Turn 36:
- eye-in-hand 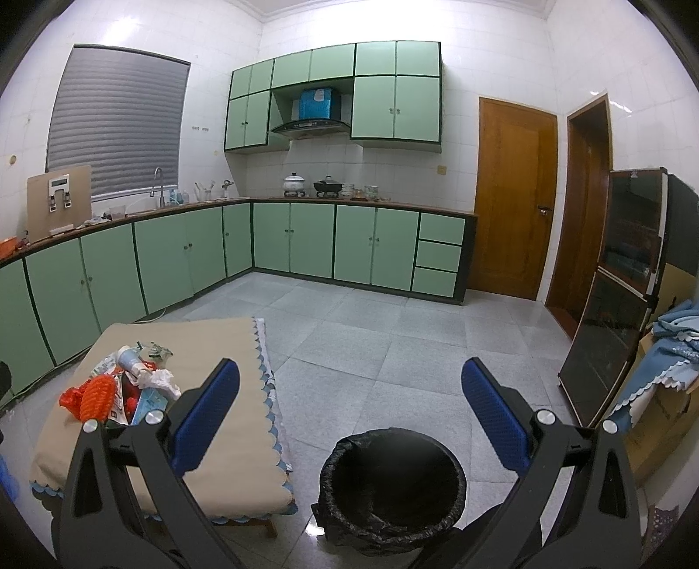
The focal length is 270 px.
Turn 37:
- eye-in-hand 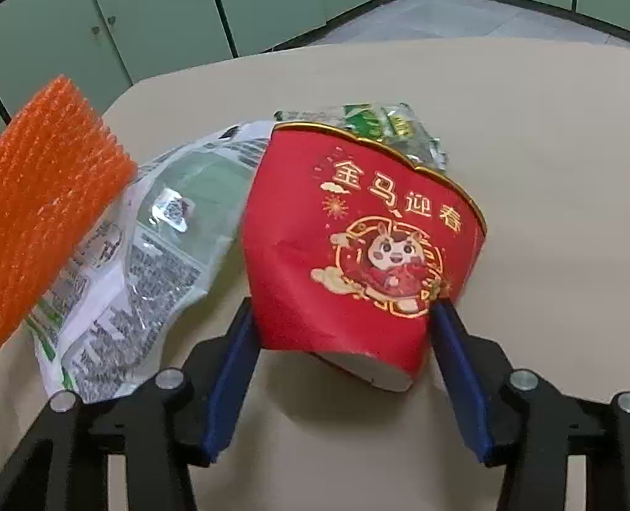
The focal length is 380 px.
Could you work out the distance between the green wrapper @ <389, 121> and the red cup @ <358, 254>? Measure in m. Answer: around 0.10 m
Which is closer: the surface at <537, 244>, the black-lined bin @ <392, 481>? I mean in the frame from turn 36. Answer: the black-lined bin @ <392, 481>
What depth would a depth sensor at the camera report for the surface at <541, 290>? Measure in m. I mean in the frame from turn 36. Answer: around 2.30 m
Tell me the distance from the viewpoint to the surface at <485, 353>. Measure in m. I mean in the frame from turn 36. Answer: around 1.49 m
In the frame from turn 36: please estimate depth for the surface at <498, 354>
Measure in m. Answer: around 1.48 m
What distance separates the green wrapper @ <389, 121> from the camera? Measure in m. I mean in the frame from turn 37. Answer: around 0.18 m
